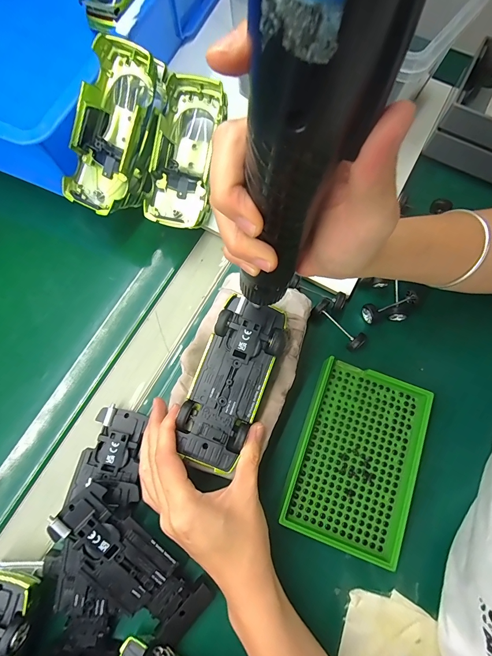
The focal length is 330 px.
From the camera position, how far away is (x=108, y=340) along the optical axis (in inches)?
12.18

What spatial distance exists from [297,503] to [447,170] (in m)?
0.38

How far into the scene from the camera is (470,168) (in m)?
0.35

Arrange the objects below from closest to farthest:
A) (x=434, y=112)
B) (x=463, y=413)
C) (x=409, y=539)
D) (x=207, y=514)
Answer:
1. (x=207, y=514)
2. (x=409, y=539)
3. (x=463, y=413)
4. (x=434, y=112)

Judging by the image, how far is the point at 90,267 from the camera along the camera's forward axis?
0.33 m

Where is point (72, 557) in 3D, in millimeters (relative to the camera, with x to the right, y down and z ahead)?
(-127, 168, 238)

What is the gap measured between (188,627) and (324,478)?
16.0 centimetres

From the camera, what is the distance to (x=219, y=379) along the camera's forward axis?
0.24 meters

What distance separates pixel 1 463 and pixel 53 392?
0.07 metres

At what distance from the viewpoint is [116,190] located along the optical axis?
0.987 ft

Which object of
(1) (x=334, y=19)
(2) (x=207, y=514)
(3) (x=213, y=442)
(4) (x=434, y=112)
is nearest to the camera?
(1) (x=334, y=19)

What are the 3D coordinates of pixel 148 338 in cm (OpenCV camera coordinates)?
(-9.2, 1.0, 30.8)

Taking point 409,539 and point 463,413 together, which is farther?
point 463,413

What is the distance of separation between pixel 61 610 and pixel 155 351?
0.20 m

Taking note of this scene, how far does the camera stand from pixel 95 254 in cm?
33.0

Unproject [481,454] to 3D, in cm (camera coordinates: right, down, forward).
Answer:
(20.8, 11.2, 28.8)

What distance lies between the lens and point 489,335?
30.6 centimetres

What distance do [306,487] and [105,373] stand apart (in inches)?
7.96

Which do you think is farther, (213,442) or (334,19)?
(213,442)

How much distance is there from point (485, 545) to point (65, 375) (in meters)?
0.34

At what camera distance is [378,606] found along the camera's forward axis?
0.816ft

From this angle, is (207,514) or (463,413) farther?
(463,413)

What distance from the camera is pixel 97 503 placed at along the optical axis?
0.780ft
